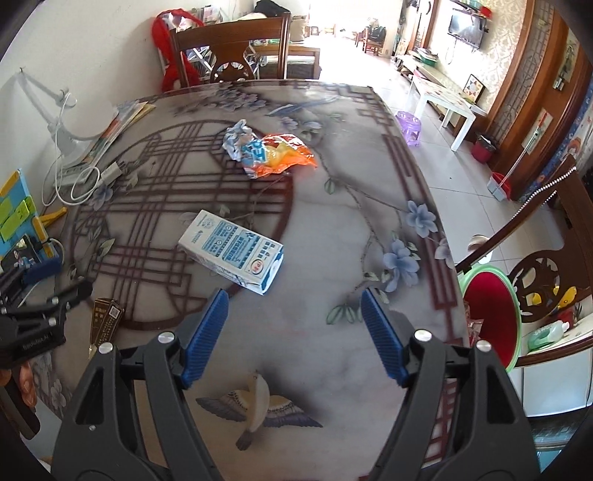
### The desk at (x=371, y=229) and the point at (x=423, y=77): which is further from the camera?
The point at (x=423, y=77), I'd say.

